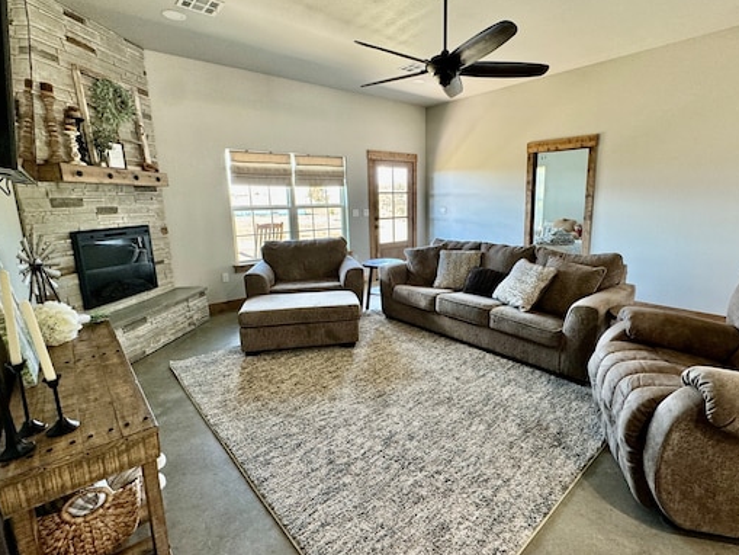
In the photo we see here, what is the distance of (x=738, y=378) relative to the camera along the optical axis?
1.28m

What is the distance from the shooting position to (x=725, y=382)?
1.25 m

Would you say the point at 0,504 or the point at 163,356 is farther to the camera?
the point at 163,356

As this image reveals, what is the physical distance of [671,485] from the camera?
4.54 ft

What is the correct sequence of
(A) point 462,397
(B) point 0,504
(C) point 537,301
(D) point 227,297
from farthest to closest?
1. (D) point 227,297
2. (C) point 537,301
3. (A) point 462,397
4. (B) point 0,504

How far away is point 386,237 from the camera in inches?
257

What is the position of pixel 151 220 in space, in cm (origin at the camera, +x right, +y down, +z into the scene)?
(-227, -61, 415)

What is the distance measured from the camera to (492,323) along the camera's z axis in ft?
10.1

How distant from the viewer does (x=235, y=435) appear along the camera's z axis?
2.28 metres

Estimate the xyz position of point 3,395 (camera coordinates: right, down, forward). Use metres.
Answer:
(-0.84, 0.27, 0.95)

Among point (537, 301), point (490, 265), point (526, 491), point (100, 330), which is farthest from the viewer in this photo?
point (490, 265)

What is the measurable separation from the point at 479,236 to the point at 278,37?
3940 mm

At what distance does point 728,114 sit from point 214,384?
531cm

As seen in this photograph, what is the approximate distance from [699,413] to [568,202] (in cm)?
414

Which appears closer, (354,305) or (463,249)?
(354,305)

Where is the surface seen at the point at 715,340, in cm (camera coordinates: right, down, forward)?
(197, 36, 197)

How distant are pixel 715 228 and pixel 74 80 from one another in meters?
6.15

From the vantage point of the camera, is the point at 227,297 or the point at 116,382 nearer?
the point at 116,382

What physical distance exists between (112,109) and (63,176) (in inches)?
36.5

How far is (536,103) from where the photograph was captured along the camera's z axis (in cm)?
494

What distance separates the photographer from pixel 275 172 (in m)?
5.05

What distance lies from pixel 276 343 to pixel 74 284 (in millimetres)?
1756

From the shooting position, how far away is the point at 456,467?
1.89 m
